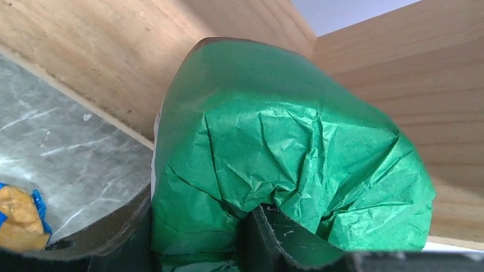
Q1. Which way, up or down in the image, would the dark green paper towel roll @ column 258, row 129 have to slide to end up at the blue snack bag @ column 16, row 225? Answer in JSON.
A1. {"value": "down"}

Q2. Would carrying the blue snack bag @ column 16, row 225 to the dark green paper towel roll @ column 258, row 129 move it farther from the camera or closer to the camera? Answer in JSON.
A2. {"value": "closer"}

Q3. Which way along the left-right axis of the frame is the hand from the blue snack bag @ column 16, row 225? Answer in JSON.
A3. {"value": "right"}

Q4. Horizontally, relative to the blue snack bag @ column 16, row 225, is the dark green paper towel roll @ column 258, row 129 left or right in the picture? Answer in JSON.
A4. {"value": "right"}

